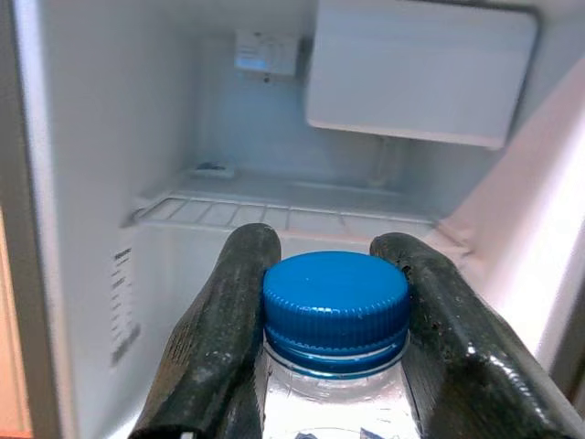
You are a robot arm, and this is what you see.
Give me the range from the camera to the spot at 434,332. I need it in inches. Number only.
2.5
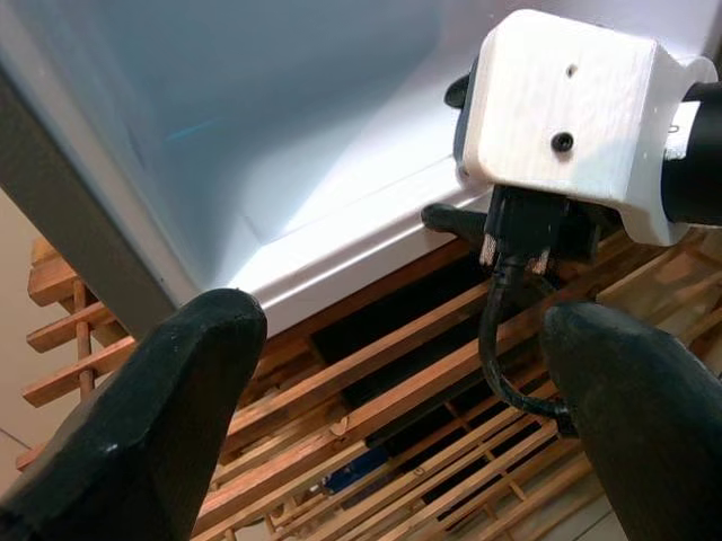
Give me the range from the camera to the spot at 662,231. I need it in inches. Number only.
6.0
